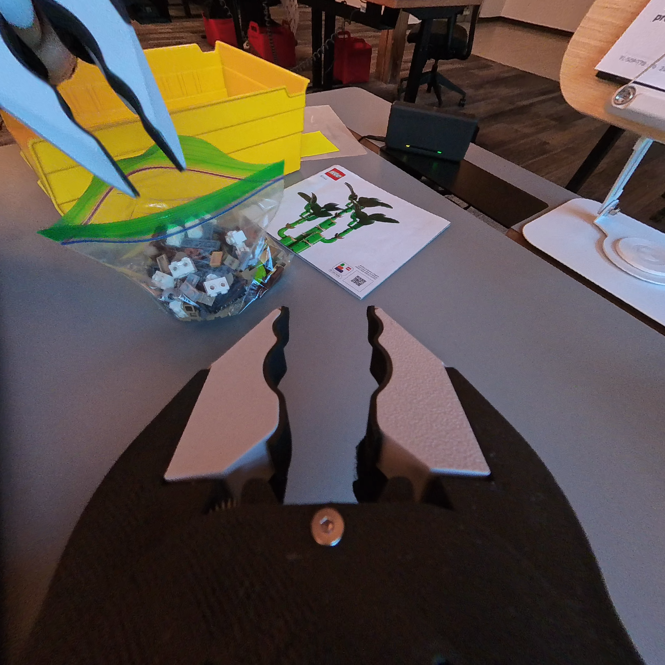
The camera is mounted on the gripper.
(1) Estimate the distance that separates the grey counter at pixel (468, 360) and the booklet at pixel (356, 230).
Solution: The distance of the grey counter at pixel (468, 360) from the booklet at pixel (356, 230) is about 19.3 cm.
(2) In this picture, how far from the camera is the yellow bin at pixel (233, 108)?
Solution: The distance between the lens and the yellow bin at pixel (233, 108) is 29.4 cm.
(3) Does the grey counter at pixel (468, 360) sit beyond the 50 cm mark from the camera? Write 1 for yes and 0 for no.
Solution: 0
